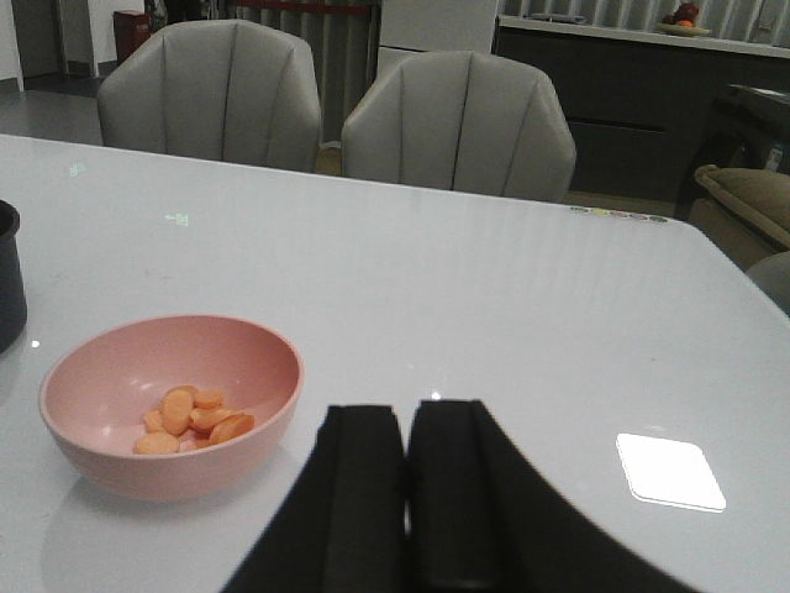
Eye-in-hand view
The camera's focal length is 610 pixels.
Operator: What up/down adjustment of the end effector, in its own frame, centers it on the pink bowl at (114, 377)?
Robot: down by 108 millimetres
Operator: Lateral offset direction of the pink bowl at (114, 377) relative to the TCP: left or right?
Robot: left
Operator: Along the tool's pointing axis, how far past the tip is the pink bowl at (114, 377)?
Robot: 218 millimetres
